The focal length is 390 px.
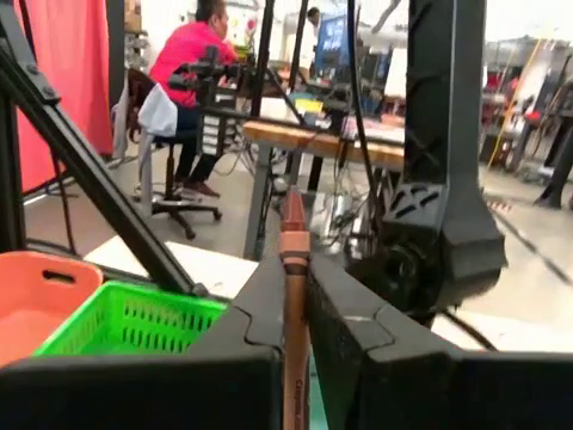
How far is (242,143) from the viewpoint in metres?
1.664

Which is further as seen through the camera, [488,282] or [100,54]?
[100,54]

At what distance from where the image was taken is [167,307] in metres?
0.307

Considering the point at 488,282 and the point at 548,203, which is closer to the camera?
the point at 488,282

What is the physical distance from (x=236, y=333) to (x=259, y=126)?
1488 millimetres

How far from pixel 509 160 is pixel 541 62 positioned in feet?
3.666

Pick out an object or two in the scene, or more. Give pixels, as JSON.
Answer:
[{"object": "brown crayon", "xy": [294, 313]}]

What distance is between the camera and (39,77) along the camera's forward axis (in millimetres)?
287

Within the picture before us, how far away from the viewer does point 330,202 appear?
8.145ft

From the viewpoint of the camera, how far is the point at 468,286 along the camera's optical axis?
26.7 centimetres

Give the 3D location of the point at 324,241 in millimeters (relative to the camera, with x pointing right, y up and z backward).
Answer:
(211, -155, -2280)

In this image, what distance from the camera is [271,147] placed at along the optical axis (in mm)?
1503

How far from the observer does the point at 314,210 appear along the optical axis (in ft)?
8.235

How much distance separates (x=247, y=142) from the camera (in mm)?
1644

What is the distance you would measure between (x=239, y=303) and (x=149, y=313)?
26.3 centimetres

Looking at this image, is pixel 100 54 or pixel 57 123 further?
pixel 100 54

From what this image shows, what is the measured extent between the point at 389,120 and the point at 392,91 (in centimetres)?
17.4

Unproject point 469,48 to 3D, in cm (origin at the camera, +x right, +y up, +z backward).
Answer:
(11.8, 10.8, -25.9)
